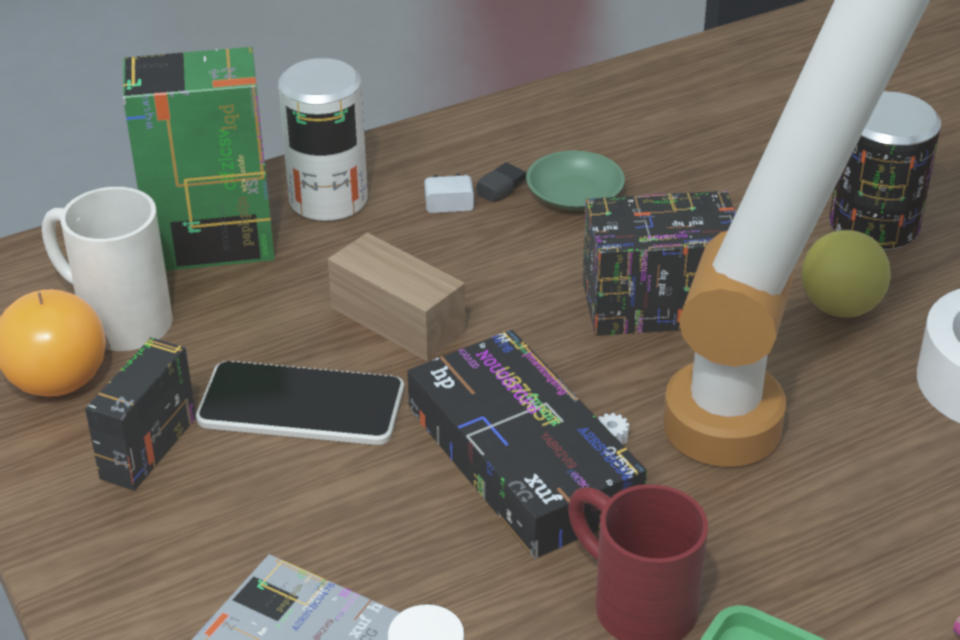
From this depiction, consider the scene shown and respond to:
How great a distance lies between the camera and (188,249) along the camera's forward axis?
134.4cm

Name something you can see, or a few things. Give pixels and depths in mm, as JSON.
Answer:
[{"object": "mug", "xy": [636, 581], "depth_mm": 1018}, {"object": "bowl", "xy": [574, 178], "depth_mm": 1446}]

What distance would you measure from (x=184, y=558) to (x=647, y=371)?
0.370m

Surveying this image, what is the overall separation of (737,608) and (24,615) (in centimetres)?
45.2

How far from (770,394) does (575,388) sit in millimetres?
146

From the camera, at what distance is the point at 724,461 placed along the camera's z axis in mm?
1170

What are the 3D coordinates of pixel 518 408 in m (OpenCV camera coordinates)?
(0.027, 0.061, 1.167)

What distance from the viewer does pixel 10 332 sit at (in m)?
1.197

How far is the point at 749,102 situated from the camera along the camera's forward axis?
1546 millimetres

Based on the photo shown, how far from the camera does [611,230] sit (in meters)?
1.258

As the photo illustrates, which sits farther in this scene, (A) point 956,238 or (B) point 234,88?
(A) point 956,238

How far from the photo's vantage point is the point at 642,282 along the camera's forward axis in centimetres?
125.9

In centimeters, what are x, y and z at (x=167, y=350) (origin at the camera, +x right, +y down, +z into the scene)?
(-21.7, 2.1, 117.3)

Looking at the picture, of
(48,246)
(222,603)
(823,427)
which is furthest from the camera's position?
(48,246)

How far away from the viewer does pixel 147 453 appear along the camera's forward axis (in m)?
1.164

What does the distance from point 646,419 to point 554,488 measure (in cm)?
13.6

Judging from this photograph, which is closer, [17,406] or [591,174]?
[17,406]

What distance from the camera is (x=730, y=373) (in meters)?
1.142
